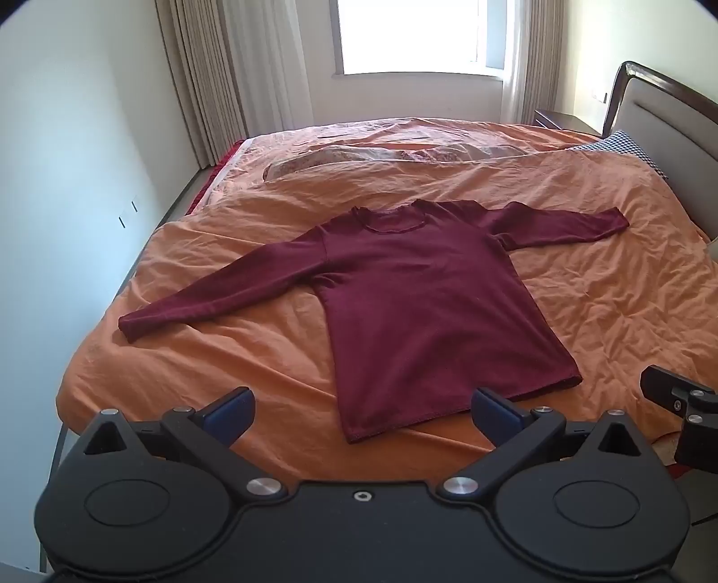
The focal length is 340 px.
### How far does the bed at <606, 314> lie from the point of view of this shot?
55.8 cm from the camera.

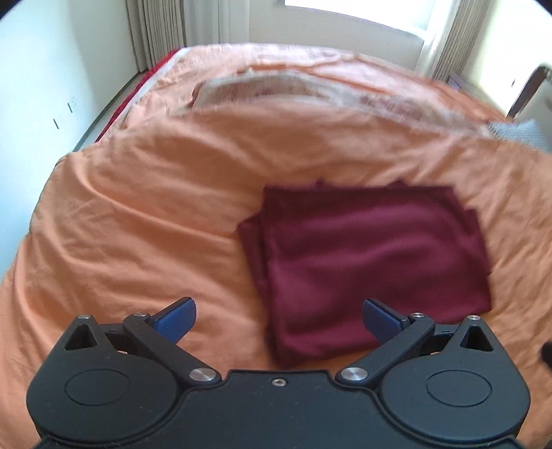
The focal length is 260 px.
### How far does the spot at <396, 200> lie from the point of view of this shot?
42.5 cm from the camera.

